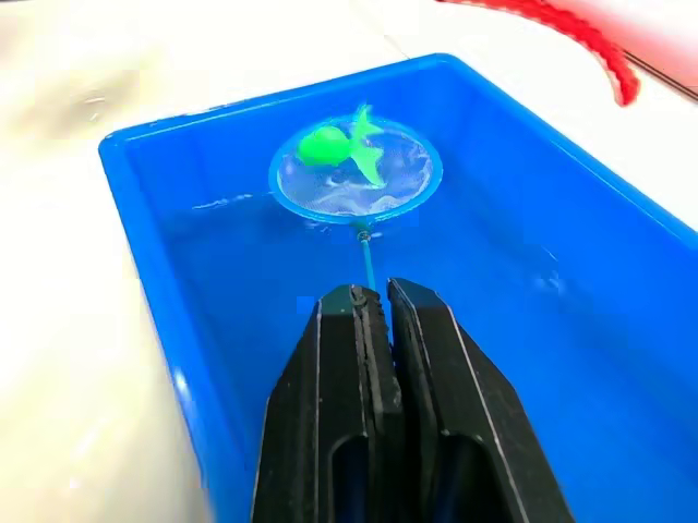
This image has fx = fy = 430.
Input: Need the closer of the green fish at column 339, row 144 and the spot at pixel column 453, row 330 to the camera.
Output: the spot at pixel column 453, row 330
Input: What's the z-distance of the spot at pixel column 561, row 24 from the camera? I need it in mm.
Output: 456 mm
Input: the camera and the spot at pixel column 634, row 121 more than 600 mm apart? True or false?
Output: false
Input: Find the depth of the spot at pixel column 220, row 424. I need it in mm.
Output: 121 mm
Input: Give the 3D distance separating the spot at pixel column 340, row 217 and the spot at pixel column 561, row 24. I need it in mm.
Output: 433 mm
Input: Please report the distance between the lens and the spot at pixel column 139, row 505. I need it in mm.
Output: 164 mm
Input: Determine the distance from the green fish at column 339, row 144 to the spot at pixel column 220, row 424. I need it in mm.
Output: 120 mm
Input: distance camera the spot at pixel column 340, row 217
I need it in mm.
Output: 177 mm
